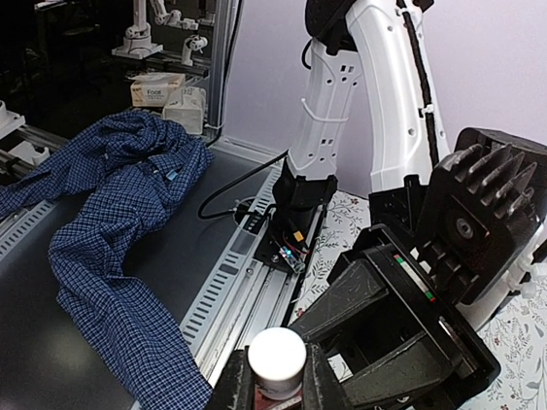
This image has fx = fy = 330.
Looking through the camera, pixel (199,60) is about 107.2cm away.
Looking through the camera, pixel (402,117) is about 24.2cm away.
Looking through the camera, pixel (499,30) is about 44.5cm away.
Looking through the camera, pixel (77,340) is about 37.1cm away.
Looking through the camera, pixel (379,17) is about 24.5cm away.
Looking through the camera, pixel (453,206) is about 8.9cm away.
